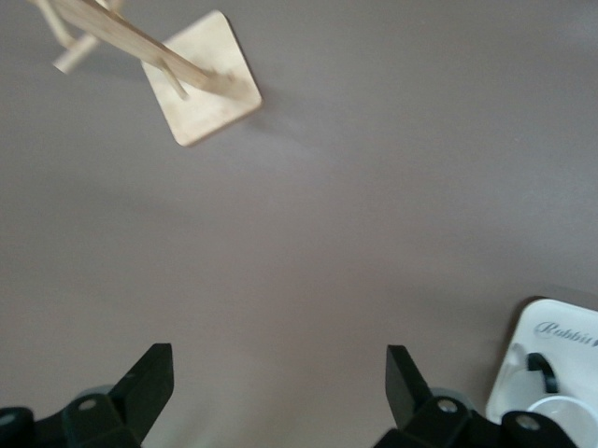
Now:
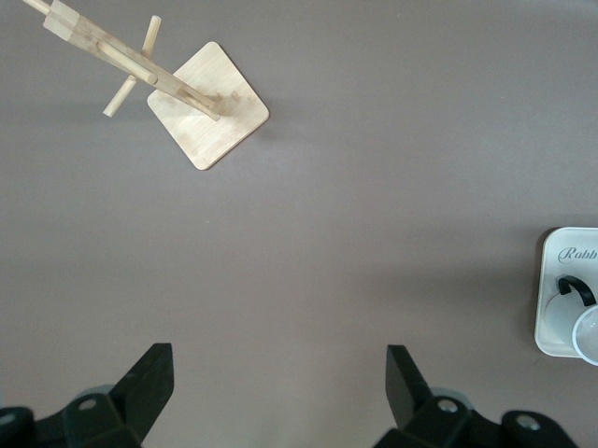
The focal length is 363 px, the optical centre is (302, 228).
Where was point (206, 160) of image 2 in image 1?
[188, 136]
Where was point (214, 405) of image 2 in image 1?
hidden
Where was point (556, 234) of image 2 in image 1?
[540, 304]
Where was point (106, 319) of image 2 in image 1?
[63, 272]
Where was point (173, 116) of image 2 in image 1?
[164, 82]
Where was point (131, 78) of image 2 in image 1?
[90, 36]
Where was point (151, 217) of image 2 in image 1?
[124, 181]
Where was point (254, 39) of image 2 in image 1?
[263, 18]
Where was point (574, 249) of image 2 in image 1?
[555, 325]
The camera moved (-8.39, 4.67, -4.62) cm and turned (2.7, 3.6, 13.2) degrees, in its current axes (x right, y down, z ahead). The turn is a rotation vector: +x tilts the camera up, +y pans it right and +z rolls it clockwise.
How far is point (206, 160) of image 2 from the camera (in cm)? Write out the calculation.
In image 1: (188, 136)
Lens distortion: small
With the camera's turn undone = (188, 136) rotated by (-2.7, -3.6, -13.2) degrees = (147, 183)
Shift in x = 147 - 206 = -59 px
Pixels from centre = 147 - 302 = -155 px
Depth = (focal length * move right - pixels from centre * move ahead) / shift = (363 * (-8.39) - (-155) * (-4.62)) / (-59) = (-3045.57 - 716.1) / (-59) = -3761.67 / (-59) = 63.8 cm
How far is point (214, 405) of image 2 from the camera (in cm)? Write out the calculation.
In image 1: hidden, so can't triangulate
Depth by eye: about 69.5 cm
